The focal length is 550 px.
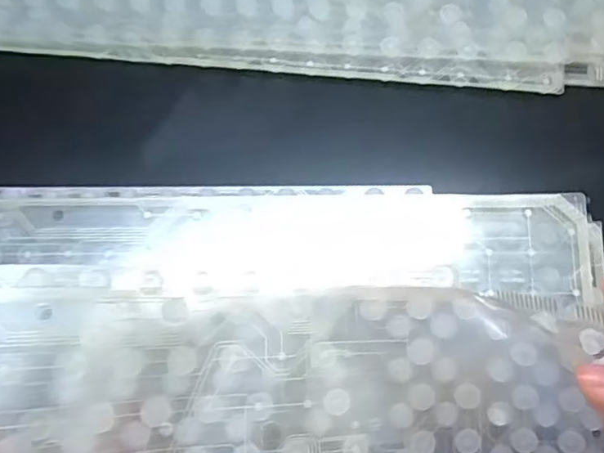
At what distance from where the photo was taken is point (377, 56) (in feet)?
0.93

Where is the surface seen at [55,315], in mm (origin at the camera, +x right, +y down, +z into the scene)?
(-87, 33, 217)

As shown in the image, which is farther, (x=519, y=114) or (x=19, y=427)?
(x=519, y=114)

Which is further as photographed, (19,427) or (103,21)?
(103,21)

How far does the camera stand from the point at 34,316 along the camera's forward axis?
0.21 meters

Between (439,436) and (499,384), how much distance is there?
1.31 inches

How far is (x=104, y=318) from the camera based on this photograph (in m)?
0.22

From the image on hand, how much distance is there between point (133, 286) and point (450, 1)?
206mm

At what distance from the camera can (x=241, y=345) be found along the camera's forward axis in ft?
0.74

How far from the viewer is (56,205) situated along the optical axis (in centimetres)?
29.3

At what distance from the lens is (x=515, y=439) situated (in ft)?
0.70

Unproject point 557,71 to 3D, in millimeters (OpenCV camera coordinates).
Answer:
(128, -77, 264)

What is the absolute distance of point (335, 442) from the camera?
217 mm

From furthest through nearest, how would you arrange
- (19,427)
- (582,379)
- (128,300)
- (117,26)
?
(117,26), (128,300), (19,427), (582,379)

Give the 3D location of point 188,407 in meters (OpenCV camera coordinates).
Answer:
(-0.043, 0.071, 0.222)

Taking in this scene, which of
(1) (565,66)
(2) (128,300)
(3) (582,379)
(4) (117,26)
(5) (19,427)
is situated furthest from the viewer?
(4) (117,26)

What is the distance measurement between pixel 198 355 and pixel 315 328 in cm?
4.7

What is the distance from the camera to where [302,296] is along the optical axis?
23.3 centimetres

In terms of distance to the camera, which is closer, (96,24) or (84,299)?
(84,299)

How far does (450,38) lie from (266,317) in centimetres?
16.6

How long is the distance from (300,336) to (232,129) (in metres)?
0.12

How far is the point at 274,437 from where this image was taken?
218 millimetres

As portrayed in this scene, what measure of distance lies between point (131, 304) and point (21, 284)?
0.119ft
